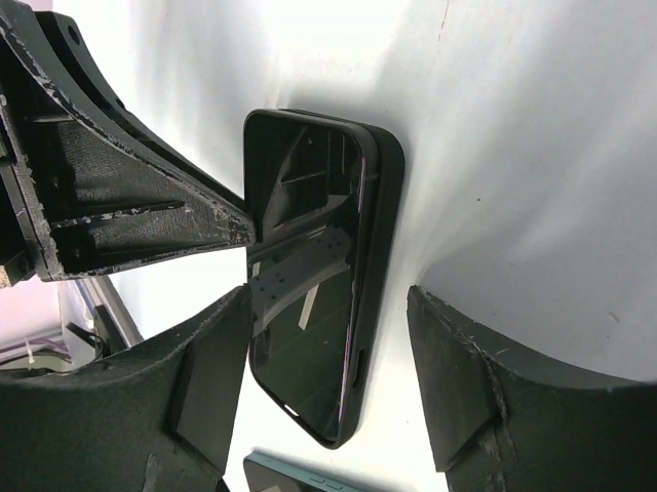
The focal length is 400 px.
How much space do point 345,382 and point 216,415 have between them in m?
0.074

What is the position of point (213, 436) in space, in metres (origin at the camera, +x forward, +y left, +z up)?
(0.103, 0.031, -0.049)

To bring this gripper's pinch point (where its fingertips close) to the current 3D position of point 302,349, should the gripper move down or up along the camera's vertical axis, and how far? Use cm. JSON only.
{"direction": "down", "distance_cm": 3.0}

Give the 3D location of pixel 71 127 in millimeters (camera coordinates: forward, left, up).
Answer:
(151, 100, 46)

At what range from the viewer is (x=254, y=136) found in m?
0.177

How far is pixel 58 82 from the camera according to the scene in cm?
13.9

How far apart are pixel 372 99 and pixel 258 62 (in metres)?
0.074

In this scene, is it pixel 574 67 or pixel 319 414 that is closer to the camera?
pixel 574 67

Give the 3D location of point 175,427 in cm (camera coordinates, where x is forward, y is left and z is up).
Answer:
(7.9, 3.1, -3.6)

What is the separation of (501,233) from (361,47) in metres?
0.084

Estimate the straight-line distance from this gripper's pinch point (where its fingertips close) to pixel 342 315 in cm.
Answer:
1.6

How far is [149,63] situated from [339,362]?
0.788ft

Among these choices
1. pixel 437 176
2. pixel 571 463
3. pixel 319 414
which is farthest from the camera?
pixel 319 414

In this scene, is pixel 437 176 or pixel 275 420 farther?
pixel 275 420

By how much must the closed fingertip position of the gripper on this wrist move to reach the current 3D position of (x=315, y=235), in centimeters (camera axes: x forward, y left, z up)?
(1.1, 0.6, 2.2)

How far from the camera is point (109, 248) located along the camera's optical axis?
17.0 centimetres

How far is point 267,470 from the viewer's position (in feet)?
0.811

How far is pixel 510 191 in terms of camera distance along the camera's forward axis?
0.387 ft

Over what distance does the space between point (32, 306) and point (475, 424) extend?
2.594 ft

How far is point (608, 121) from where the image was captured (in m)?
0.098

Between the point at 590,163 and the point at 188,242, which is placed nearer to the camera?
the point at 590,163

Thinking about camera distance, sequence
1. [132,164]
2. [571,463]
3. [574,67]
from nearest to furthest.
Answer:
[571,463], [574,67], [132,164]

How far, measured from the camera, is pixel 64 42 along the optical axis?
0.160m

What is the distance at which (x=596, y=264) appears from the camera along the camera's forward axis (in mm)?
105

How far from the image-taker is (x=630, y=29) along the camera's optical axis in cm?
9.2

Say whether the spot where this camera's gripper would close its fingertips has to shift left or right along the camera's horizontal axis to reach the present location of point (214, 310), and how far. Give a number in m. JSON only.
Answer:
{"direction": "left", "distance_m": 0.033}

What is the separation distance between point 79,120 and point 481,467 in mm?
163
